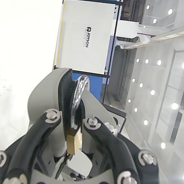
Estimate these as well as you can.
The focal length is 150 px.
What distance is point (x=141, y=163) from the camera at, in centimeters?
About 7.7 centimeters.

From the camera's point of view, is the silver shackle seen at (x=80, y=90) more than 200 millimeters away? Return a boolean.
False

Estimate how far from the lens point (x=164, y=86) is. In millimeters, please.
Its depth is about 5568 millimeters.

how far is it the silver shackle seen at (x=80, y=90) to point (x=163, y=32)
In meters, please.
About 6.168 meters, straight-line.

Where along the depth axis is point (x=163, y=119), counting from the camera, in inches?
It's about 219.5 inches away.

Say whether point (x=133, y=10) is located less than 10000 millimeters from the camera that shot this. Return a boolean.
True

